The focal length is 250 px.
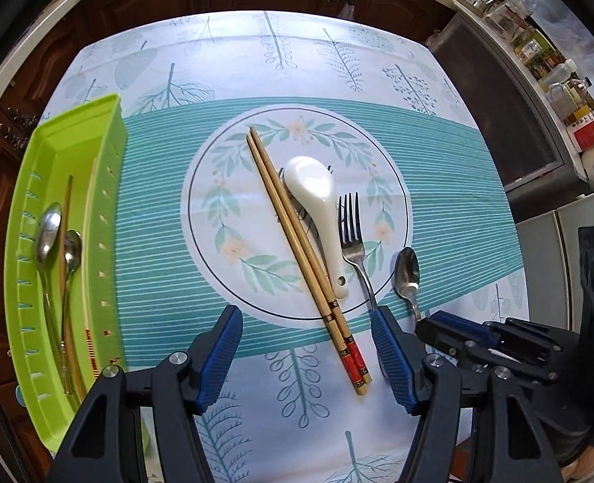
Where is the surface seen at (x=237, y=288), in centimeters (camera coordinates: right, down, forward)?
(-4.4, 3.4, 17.6)

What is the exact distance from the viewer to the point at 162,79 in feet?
0.673

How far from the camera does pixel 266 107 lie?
21.8cm

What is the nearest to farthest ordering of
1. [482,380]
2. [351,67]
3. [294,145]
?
[482,380], [294,145], [351,67]

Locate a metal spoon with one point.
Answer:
[406,275]

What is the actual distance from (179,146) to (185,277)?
0.116 metres

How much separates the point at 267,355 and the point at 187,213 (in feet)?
0.411

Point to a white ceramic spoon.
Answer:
(319, 205)

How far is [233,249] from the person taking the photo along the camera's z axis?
0.597 ft

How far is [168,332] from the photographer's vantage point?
0.518ft

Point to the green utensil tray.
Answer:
(60, 233)

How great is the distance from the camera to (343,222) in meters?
0.203

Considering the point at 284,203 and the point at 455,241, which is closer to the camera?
the point at 284,203

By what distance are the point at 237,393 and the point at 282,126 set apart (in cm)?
23.2

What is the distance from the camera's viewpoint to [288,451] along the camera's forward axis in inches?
5.92

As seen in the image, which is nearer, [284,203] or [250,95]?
[284,203]

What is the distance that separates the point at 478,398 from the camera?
5.7 centimetres

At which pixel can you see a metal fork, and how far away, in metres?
[354,237], 0.201 metres

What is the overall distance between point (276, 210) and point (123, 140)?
0.528 ft

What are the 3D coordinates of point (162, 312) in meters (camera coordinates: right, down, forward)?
(-0.101, 0.052, 0.160)

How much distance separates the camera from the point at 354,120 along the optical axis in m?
0.236
